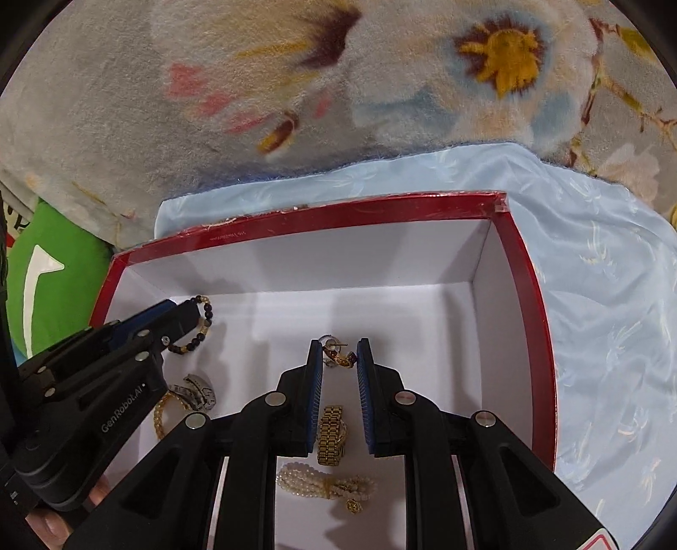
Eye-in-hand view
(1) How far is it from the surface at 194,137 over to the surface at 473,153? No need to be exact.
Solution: 0.25 m
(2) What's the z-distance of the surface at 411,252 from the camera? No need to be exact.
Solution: 0.15 m
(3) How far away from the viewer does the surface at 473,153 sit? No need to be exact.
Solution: 0.18 m
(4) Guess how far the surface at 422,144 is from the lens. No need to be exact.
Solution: 0.20 m
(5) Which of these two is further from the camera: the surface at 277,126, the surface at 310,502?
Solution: the surface at 277,126
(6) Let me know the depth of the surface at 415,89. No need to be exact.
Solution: 0.15 m
